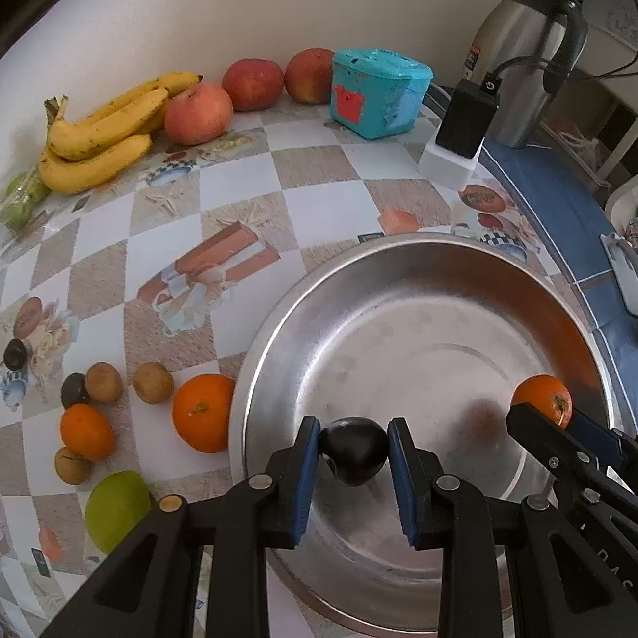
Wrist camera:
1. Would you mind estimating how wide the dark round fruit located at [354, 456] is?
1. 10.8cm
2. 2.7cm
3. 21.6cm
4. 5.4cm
2
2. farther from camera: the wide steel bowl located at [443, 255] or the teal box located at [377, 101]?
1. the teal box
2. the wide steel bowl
1
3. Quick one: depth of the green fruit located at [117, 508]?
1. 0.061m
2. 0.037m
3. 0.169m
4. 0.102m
4
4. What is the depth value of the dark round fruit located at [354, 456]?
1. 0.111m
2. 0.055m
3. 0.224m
1
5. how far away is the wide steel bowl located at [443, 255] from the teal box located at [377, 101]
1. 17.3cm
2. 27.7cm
1
